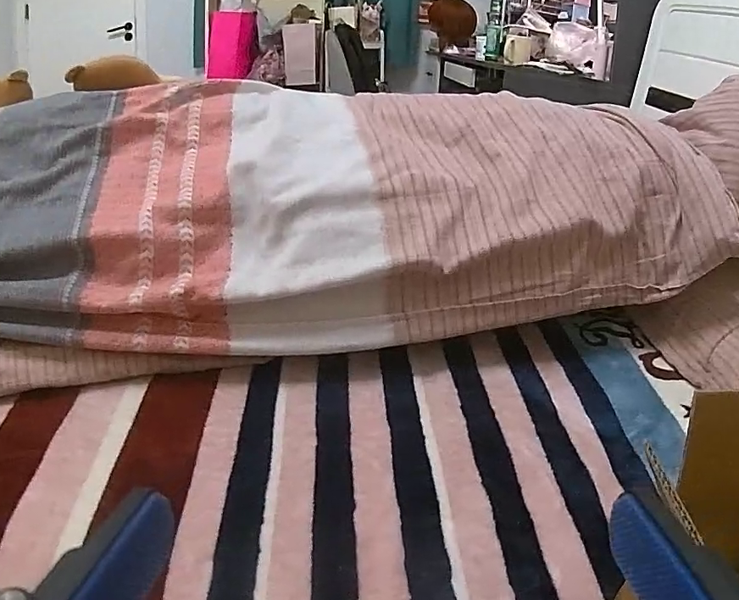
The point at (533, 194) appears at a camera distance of 53.6 centimeters.
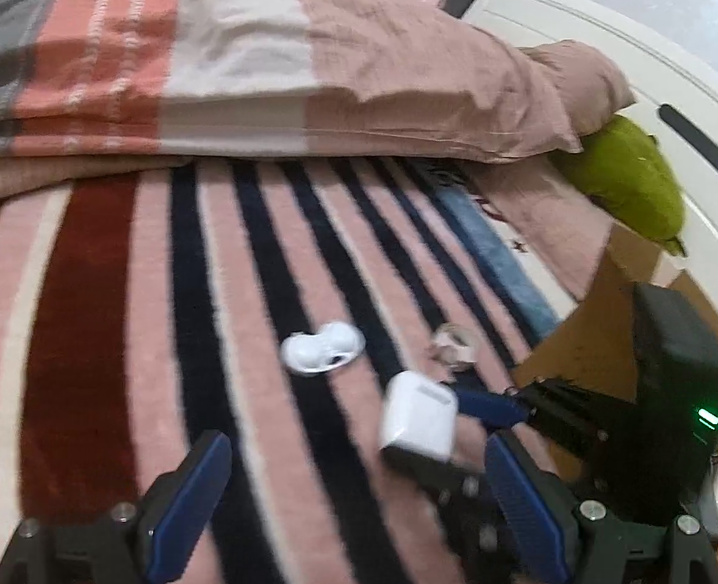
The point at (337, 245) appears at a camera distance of 36.3 centimeters.
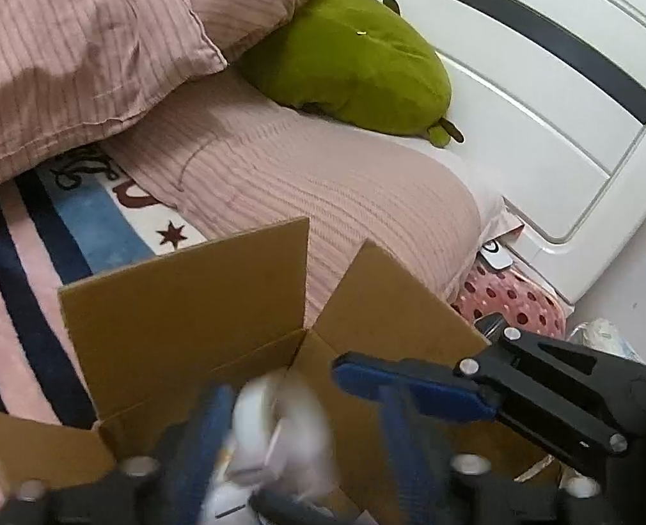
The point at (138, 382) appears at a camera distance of 15.6 centimeters.
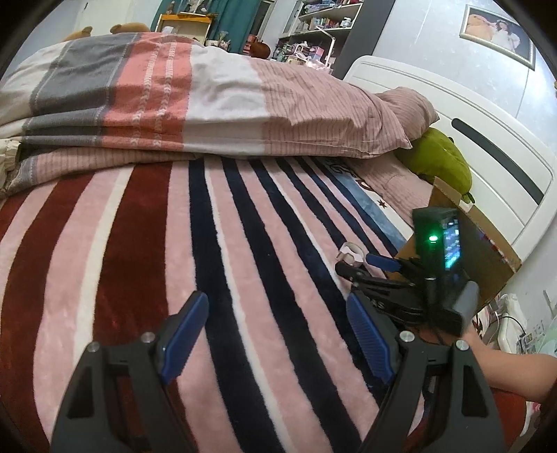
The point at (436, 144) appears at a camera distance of 55.4 centimeters.
